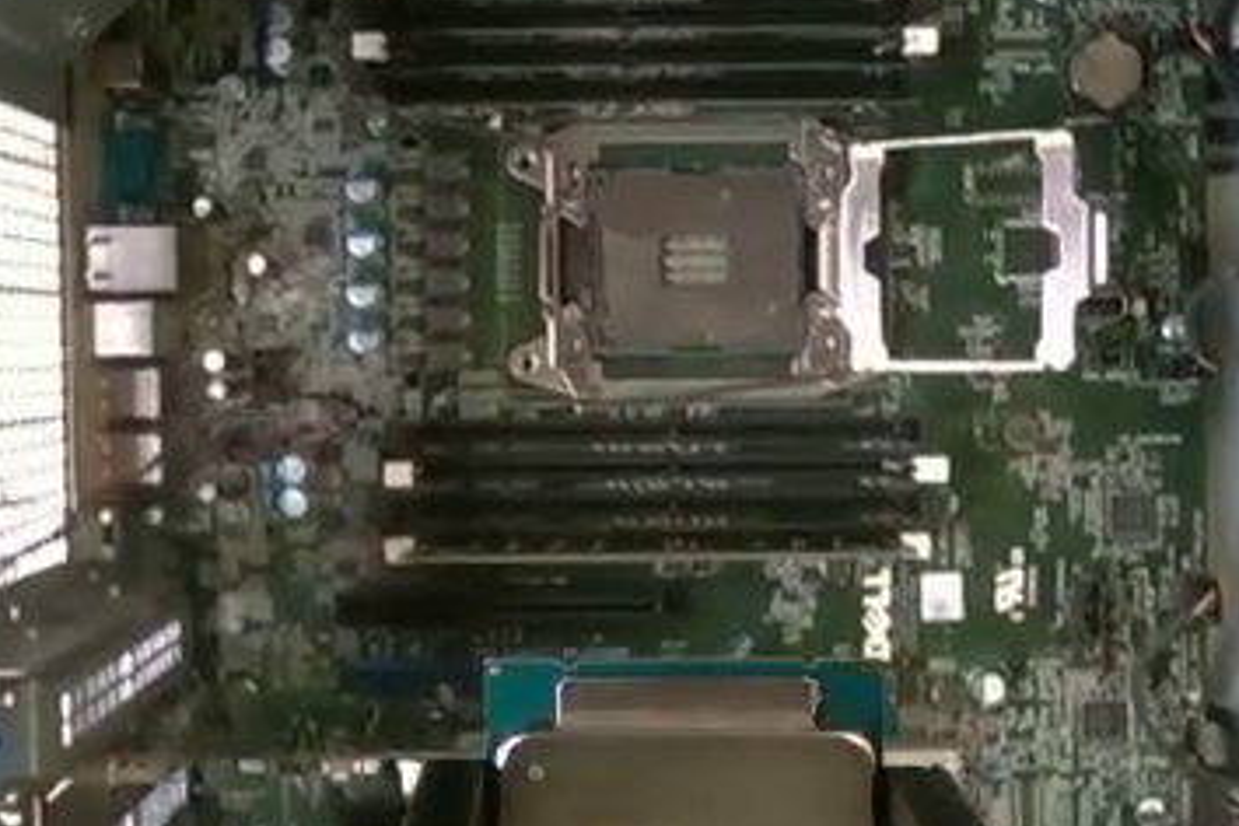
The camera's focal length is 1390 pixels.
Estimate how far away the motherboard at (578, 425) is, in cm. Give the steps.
Actual span ≈ 29.1 cm
Endpoints: (152, 430), (1199, 418)
Span in the image = √((1199 − 152)² + (430 − 418)²) = 1047 px
Distance = focal length × actual span / span in the image = 1390 × 29.1 / 1047 = 38.6 cm
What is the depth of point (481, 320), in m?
0.386
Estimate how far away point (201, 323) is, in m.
0.386
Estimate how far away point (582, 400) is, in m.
0.384
